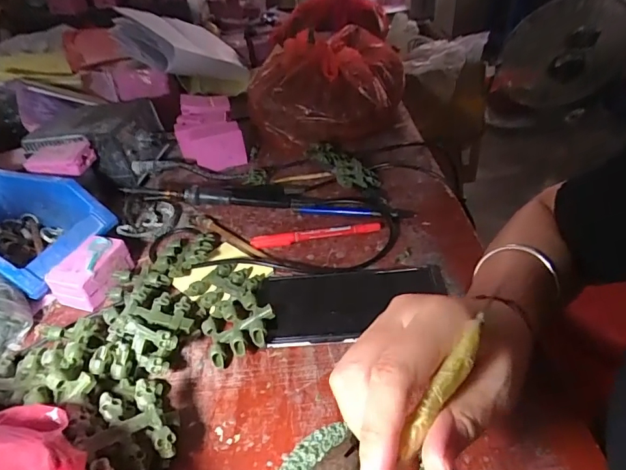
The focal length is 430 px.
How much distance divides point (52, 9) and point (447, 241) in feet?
3.108

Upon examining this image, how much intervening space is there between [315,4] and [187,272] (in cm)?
60.3

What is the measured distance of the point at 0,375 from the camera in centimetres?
35.7

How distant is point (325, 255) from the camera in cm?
45.5

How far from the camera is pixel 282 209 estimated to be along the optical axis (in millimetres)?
515

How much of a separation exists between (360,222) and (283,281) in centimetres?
12.1

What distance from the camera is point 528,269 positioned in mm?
344

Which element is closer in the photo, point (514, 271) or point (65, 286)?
point (514, 271)

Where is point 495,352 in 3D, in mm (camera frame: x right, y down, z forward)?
(91, 59, 217)

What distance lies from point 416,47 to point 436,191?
29.33 inches

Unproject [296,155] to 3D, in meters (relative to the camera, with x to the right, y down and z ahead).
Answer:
(-0.024, -0.114, 0.627)

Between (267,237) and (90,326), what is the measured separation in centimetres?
18.8

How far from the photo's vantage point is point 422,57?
106.1 cm

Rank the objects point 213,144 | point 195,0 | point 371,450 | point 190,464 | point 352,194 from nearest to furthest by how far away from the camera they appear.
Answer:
1. point 371,450
2. point 190,464
3. point 352,194
4. point 213,144
5. point 195,0

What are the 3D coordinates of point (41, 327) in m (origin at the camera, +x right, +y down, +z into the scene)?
(-0.256, 0.087, 0.410)

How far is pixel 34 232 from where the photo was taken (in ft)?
1.642

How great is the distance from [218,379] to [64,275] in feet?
0.615

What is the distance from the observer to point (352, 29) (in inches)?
27.41

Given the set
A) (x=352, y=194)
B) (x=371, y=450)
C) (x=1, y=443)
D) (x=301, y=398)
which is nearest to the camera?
(x=371, y=450)

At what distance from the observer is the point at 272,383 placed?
1.134 feet

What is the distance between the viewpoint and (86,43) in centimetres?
86.1

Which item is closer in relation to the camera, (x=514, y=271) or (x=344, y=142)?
(x=514, y=271)
